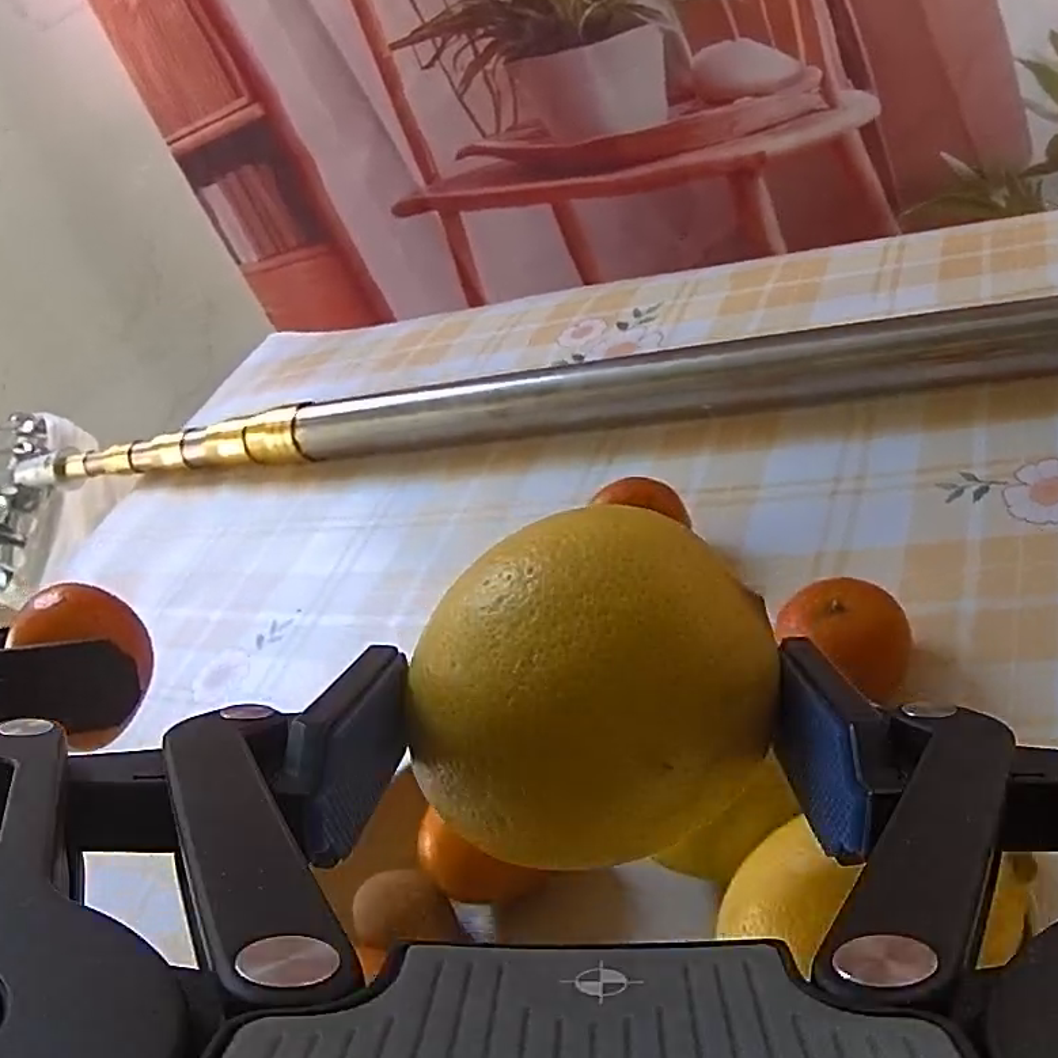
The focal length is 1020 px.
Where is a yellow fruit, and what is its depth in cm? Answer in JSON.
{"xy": [594, 675], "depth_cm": 12.0}
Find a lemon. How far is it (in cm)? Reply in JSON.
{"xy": [789, 890], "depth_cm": 17.0}
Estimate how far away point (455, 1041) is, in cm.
4.9
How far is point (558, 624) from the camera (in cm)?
12.3
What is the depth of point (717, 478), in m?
0.368
